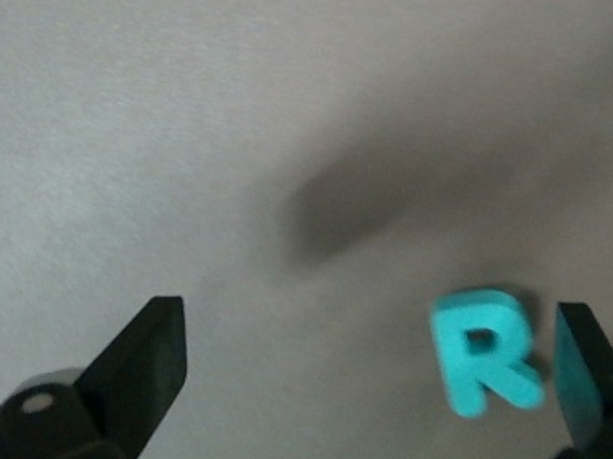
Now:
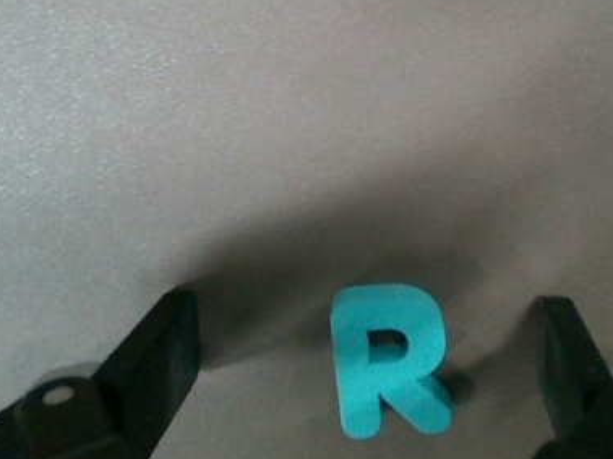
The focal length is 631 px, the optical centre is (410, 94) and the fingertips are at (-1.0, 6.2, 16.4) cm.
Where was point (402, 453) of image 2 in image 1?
[506, 425]
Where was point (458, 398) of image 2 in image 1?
[546, 377]
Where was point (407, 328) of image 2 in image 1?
[497, 327]
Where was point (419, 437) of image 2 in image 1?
[518, 411]
